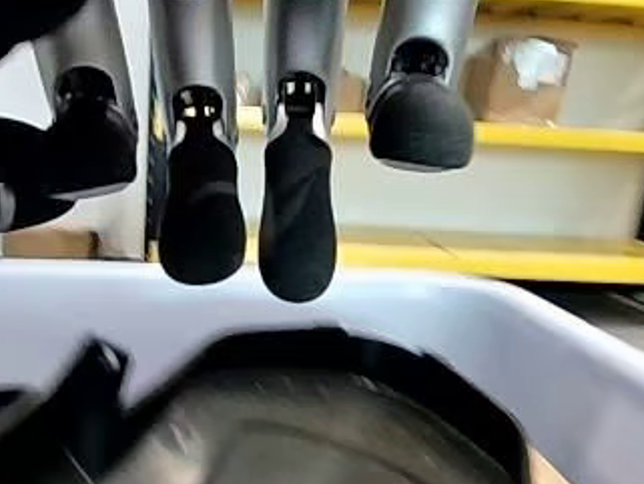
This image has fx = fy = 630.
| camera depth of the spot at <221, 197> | 13.9 centimeters |
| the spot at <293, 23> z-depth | 13.6 centimeters |
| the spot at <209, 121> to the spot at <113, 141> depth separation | 2.8 centimeters |
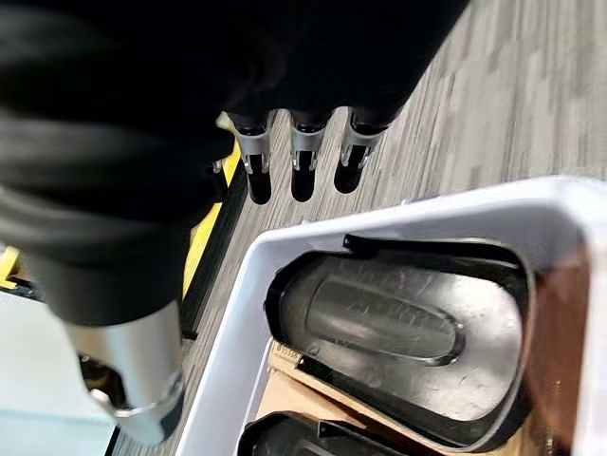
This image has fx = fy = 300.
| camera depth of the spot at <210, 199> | 6.5 centimeters |
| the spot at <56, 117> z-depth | 4.5 centimeters |
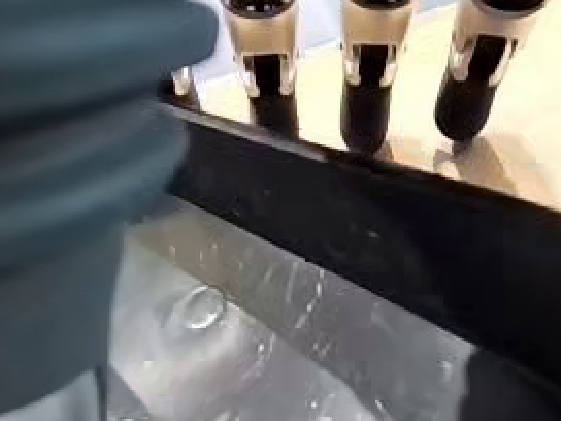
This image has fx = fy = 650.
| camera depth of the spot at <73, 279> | 6.5 centimeters |
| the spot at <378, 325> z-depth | 15.2 centimeters |
